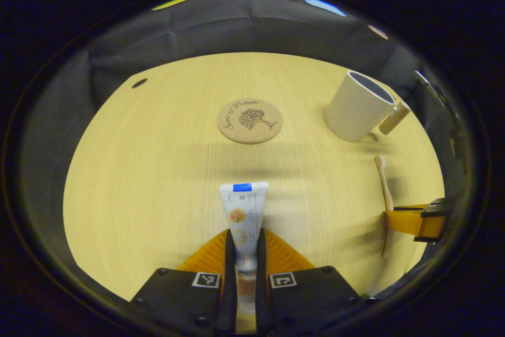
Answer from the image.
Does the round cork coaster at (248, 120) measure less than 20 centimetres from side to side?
Yes
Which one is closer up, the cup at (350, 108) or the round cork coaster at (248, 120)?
Should be the cup.
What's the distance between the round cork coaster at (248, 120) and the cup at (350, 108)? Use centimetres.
The distance is about 15.5 centimetres.
